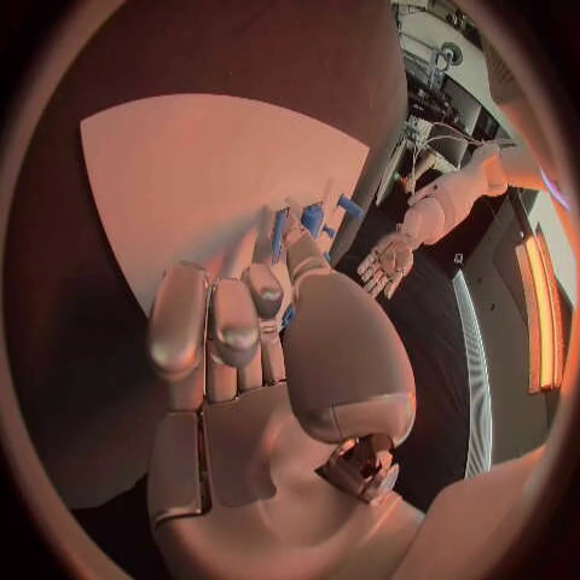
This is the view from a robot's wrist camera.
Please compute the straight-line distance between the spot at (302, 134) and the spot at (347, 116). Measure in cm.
9.5 cm
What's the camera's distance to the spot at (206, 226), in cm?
10.1 cm
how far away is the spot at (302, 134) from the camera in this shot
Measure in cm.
12.3 cm
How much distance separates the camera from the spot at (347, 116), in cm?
15.5 cm
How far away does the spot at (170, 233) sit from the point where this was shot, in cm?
8.1 cm
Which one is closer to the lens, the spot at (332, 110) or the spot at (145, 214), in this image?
The spot at (145, 214)
